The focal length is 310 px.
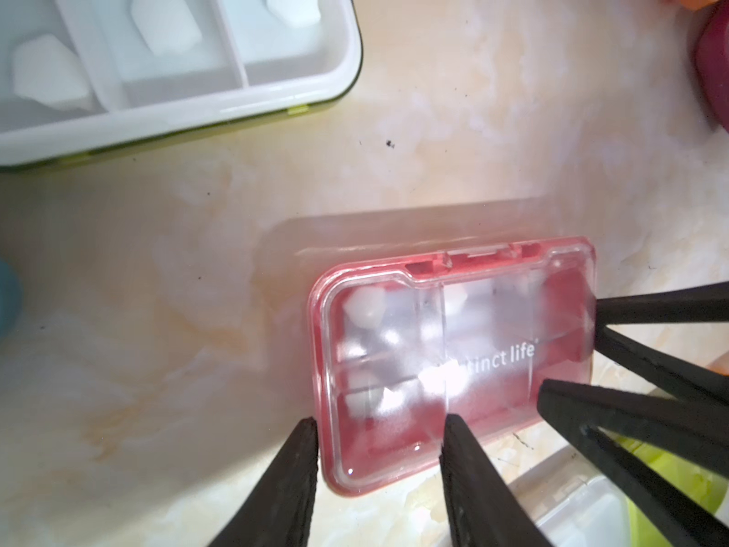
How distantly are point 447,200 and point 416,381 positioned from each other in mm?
62

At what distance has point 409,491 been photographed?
0.411 feet

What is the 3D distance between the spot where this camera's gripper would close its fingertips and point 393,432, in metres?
0.007

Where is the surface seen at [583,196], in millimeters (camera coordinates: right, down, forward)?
(102, -34, 138)

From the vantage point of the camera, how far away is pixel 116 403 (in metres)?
0.09

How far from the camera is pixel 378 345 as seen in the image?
0.09 m

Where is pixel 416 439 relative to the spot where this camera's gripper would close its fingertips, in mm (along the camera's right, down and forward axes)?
(14, 2, 4)

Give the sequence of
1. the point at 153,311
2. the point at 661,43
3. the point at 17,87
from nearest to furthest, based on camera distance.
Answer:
the point at 17,87, the point at 153,311, the point at 661,43

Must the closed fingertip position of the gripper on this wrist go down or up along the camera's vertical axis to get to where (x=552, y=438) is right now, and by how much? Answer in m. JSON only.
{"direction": "down", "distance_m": 0.030}

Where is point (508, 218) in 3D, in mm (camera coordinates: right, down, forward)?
(60, -22, 124)

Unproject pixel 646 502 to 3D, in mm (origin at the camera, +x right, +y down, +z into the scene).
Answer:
(88, 66, 93)

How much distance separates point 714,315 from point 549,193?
2.70 inches

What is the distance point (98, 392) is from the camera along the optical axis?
0.277ft

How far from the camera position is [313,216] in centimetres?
9.7

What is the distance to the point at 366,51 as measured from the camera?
0.10 meters

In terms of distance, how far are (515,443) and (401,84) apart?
0.15 m

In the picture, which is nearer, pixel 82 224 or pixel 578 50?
pixel 82 224

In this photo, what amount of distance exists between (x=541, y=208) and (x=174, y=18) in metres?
0.14

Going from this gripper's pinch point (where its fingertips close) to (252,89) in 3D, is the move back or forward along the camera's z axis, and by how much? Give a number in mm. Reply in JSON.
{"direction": "back", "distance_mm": 23}

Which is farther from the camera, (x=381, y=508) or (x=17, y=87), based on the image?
(x=381, y=508)

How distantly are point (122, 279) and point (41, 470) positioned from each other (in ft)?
0.16

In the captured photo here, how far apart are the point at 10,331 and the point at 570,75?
0.20m

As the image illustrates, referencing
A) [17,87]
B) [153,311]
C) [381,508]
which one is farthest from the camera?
[381,508]

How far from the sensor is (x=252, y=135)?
0.290 feet

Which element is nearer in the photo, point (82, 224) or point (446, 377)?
point (82, 224)

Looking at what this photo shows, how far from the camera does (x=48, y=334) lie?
0.260ft

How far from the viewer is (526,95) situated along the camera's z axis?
120 millimetres
